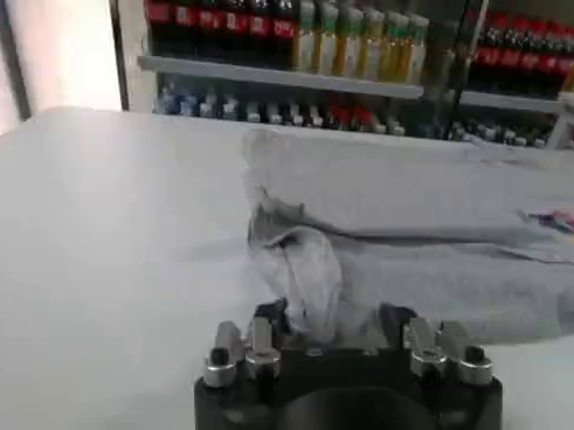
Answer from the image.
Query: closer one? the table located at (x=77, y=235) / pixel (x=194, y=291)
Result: pixel (x=194, y=291)
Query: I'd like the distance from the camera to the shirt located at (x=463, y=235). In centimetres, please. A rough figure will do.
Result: 32 centimetres
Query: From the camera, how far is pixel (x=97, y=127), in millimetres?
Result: 471 millimetres
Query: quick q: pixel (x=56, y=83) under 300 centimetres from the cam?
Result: yes
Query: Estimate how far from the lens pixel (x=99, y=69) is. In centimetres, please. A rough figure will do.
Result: 173 centimetres
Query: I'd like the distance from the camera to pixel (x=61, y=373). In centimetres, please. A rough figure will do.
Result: 19 centimetres
